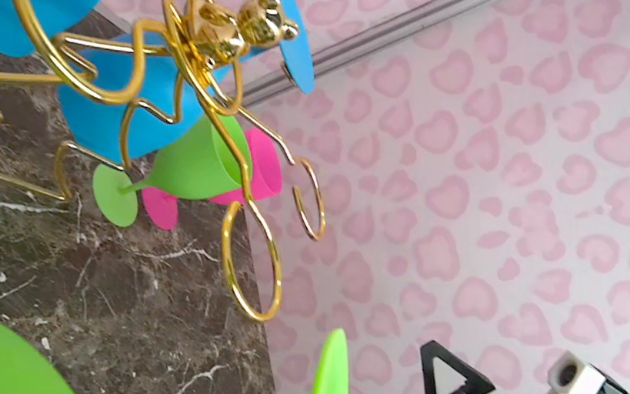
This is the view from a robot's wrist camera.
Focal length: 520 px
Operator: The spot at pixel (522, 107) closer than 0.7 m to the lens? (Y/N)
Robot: N
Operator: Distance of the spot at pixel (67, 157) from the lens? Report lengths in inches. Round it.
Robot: 22 in from the camera.
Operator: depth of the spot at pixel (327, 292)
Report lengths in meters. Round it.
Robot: It's about 0.95 m away.
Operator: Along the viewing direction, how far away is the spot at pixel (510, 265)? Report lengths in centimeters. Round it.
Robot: Roughly 86 cm.
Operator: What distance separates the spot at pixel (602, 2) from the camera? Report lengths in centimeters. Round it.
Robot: Somewhere near 88 cm.
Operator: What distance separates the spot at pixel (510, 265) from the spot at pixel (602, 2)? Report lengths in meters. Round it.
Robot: Close to 0.41 m.
